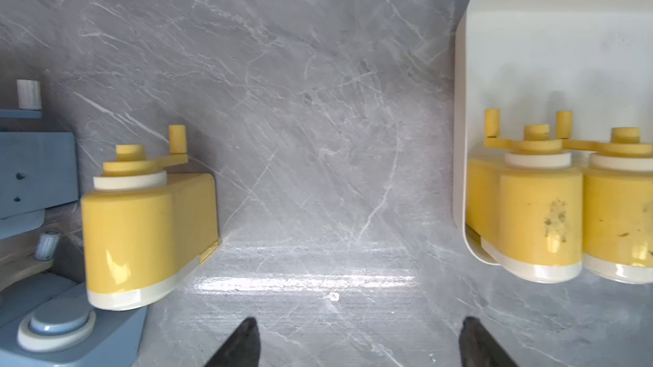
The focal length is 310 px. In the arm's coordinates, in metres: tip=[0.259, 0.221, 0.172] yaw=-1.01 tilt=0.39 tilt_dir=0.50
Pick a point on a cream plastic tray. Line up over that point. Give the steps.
Cream plastic tray: at (620, 50)
Where the gripper would land: (357, 208)
Error right in the image ≈ 0.215 m
Error up in the image ≈ 0.124 m
Image right, in the arm's axes = (cos(yaw), sin(yaw)) = (cos(-1.01), sin(-1.01)) = (0.532, -0.847)
Image up, in the arm's axes = (-sin(yaw), cos(yaw)) = (0.847, 0.532)
Move = error right · image right + error up · image up = 0.215 · (0.532, -0.847) + 0.124 · (0.847, 0.532) = (0.219, -0.116) m
Goal = tip + move = (0.259, 0.221) + (0.219, -0.116) = (0.478, 0.105) m
Length of the move = √(0.219² + (-0.116)²) = 0.248 m
Lined up before the move (within 0.02 m)? 0.248 ≥ 0.02, so no
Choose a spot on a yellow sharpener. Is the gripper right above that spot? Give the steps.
Yellow sharpener: at (149, 212)
Where the gripper would land: (357, 208)
Error right in the image ≈ -0.118 m
Error up in the image ≈ 0.015 m
Image right, in the arm's axes = (cos(yaw), sin(yaw)) = (cos(-1.01), sin(-1.01)) = (0.532, -0.847)
Image up, in the arm's axes = (-sin(yaw), cos(yaw)) = (0.847, 0.532)
Move = error right · image right + error up · image up = -0.118 · (0.532, -0.847) + 0.015 · (0.847, 0.532) = (-0.050, 0.108) m
Goal = tip + move = (0.259, 0.221) + (-0.050, 0.108) = (0.209, 0.329) m
Length of the move = √((-0.050)² + 0.108²) = 0.119 m
Lined up (within 0.02 m)? 0.119 ≥ 0.02, so no
